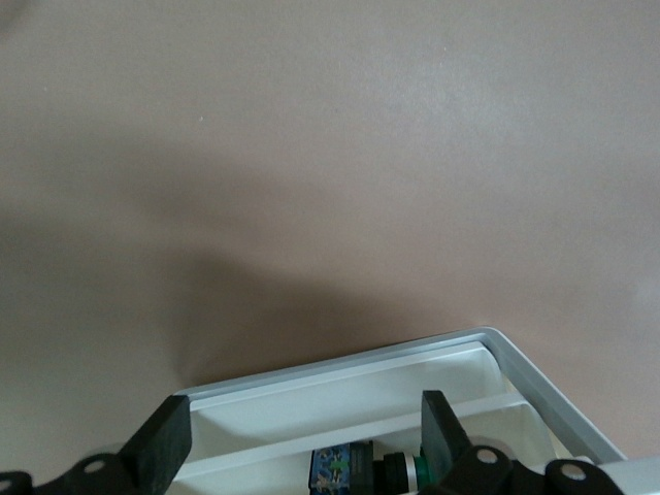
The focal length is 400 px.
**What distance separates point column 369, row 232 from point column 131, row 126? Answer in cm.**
Approx. 18.6 cm

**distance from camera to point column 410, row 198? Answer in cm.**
Approx. 30.4 cm

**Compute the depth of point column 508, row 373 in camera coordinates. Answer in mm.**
Approx. 289 mm

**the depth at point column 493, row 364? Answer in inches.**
Approx. 12.1 in

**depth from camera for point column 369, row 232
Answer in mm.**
Approx. 310 mm

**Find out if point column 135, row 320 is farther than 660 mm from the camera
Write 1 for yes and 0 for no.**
0

